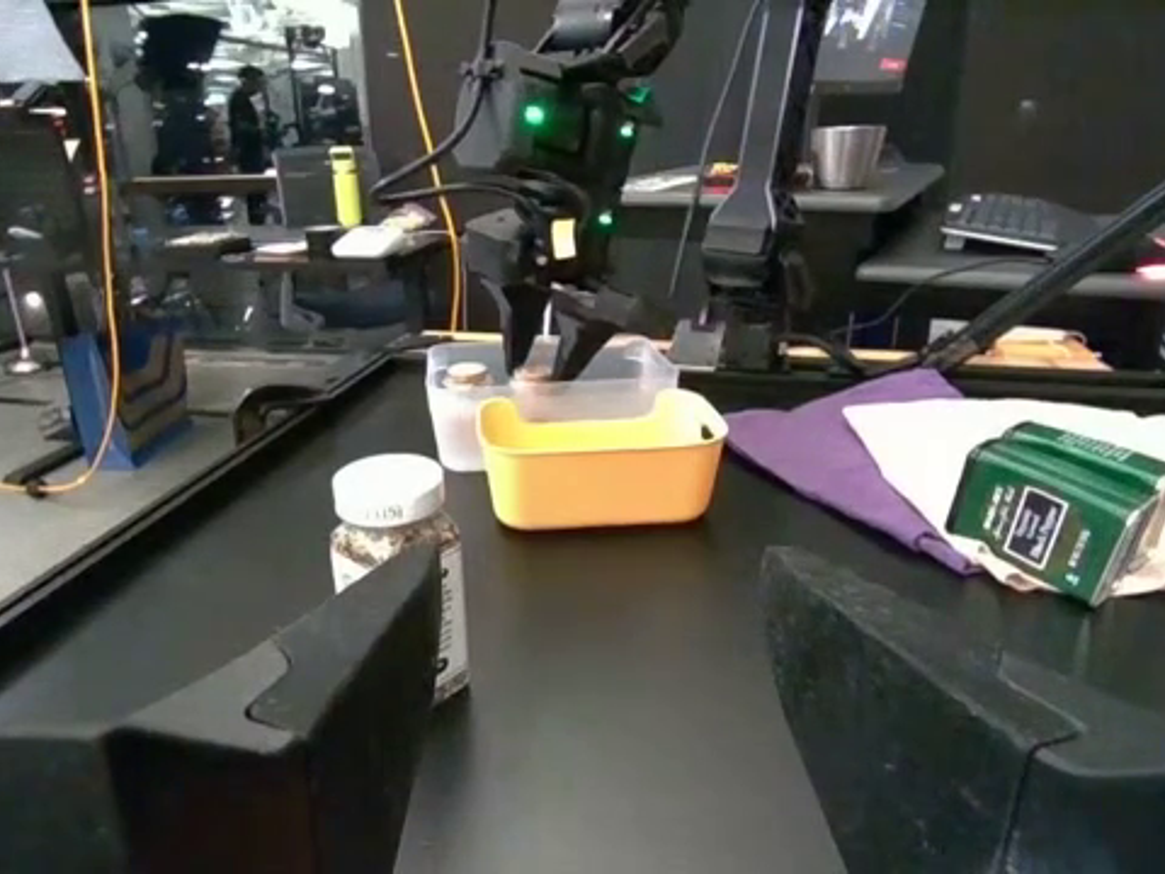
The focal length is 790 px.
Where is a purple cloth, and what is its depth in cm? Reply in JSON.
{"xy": [799, 445], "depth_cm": 59.4}
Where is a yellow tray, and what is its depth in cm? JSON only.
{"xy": [583, 474], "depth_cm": 47.0}
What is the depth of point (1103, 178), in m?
1.650
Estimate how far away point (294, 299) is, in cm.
304.3
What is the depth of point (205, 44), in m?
3.432
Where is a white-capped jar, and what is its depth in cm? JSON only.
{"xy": [389, 486], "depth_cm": 31.5}
